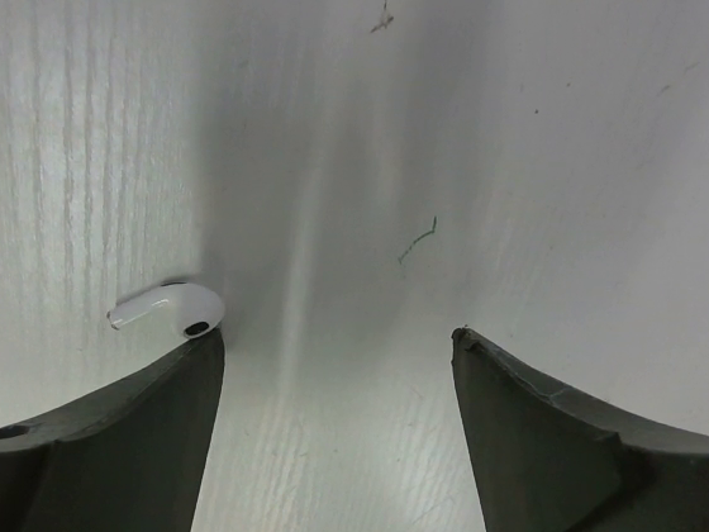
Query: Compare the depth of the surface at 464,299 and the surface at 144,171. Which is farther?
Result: the surface at 464,299
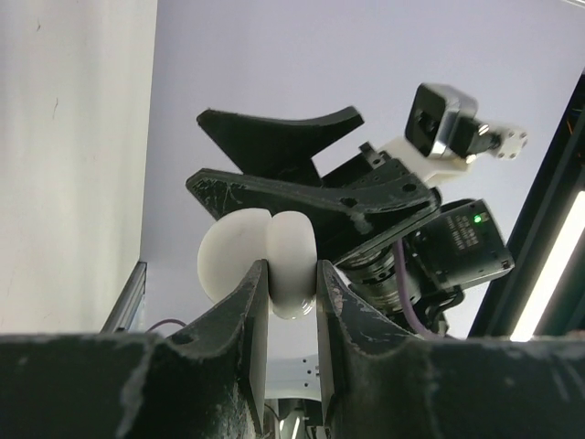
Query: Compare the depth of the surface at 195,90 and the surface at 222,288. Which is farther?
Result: the surface at 195,90
